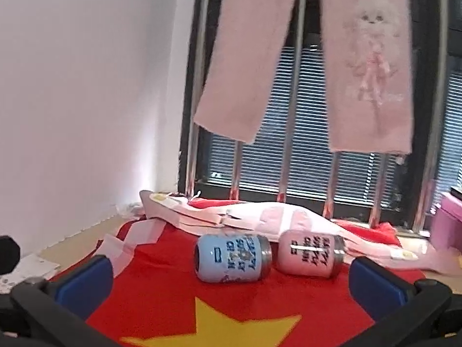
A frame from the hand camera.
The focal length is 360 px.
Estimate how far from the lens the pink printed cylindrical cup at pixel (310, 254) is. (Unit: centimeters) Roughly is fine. 61 centimeters.
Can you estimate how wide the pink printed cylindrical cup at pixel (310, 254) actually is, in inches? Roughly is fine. 3 inches.
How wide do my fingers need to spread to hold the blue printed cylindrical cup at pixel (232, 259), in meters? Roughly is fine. 0.08 meters.
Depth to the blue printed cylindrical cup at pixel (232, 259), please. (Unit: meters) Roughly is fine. 0.57 meters.
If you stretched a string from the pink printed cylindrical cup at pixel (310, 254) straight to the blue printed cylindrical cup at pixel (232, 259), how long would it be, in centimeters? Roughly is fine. 14 centimeters.
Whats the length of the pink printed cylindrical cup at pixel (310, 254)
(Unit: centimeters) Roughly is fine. 12 centimeters.
